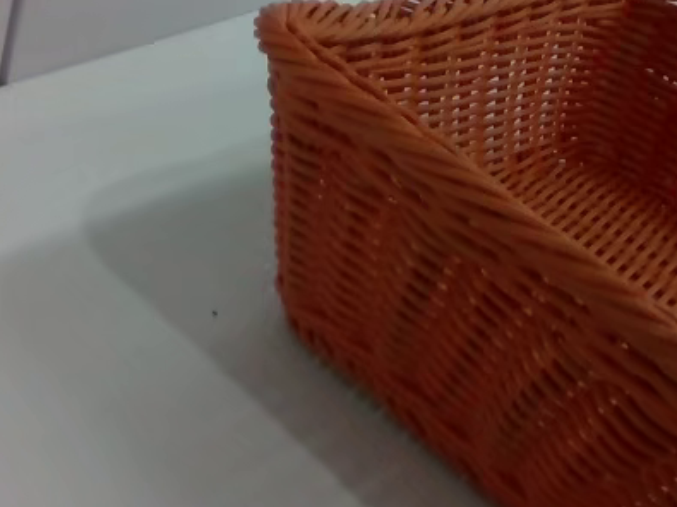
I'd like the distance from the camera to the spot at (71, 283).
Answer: Around 12.4 in
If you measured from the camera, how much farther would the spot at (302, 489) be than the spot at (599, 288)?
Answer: Around 2.1 in
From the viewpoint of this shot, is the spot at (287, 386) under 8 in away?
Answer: No
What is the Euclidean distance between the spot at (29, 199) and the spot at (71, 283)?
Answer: Around 1.6 in
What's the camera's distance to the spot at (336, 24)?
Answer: Around 12.2 in
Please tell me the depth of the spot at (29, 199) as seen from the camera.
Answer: Around 13.3 in
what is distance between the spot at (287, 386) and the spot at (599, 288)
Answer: Around 4.5 in
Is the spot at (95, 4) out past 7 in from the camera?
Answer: Yes
